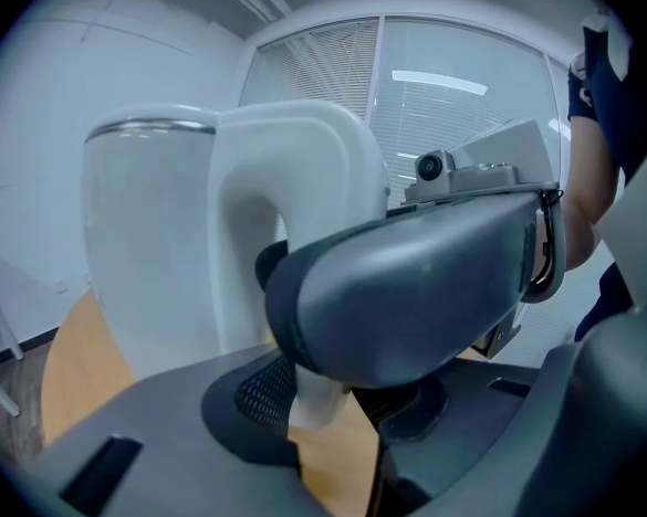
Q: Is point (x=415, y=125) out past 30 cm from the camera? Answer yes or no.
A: Yes.
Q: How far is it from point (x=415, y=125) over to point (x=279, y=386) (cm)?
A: 99.7 cm.
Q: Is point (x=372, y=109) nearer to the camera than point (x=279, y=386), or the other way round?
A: Point (x=279, y=386).
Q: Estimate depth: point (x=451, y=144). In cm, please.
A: 56.6 cm.
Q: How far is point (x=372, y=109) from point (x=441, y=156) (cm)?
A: 92.2 cm.
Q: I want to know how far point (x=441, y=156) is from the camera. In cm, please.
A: 8.4 cm.
